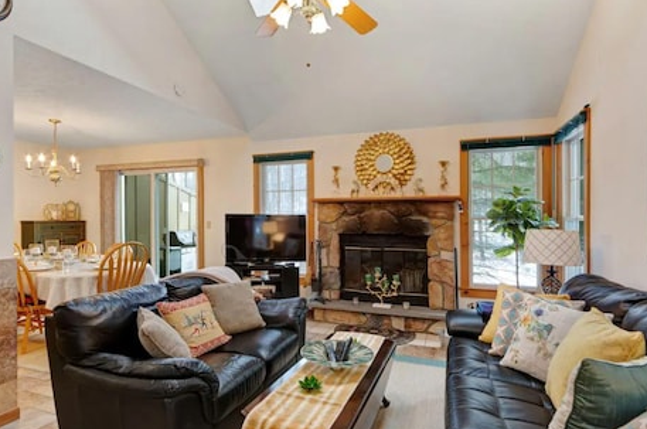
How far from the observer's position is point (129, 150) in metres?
5.98

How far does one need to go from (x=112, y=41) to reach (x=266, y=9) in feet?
4.88

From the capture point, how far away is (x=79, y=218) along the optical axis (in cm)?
617

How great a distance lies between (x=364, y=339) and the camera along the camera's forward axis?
2487 millimetres

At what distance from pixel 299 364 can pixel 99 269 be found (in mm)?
2326

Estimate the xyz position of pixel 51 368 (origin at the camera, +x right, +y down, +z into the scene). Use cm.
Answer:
(-144, 82, 195)

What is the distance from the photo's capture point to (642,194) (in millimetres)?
2355

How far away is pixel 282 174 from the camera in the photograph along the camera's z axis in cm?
537

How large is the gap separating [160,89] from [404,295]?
3.49 metres

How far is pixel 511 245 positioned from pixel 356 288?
1.86m

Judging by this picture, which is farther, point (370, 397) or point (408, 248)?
point (408, 248)

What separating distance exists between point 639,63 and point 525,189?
2039 mm

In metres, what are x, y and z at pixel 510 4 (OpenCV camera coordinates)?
(1.60, -1.79, 3.40)

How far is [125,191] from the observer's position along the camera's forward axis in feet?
21.1

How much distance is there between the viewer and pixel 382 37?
385cm

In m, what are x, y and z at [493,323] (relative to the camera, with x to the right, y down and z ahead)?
(1.09, 0.71, 2.47)

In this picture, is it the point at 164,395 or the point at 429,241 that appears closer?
the point at 164,395

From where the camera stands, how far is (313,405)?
167 centimetres

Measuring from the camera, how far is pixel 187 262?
6.94m

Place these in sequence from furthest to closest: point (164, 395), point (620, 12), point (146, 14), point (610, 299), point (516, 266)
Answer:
point (516, 266)
point (146, 14)
point (620, 12)
point (610, 299)
point (164, 395)

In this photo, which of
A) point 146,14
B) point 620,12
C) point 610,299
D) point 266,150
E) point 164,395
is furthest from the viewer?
point 266,150

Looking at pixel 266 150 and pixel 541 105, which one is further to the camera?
pixel 266 150

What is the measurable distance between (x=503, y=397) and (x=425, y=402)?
892 millimetres
